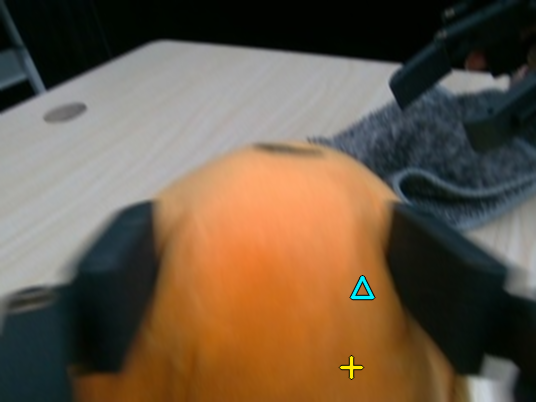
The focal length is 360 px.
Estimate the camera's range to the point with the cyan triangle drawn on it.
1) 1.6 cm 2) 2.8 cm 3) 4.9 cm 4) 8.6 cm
4) 8.6 cm
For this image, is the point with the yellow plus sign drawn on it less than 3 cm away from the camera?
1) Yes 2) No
2) No
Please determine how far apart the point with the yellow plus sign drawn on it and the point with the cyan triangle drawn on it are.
1.8 cm.
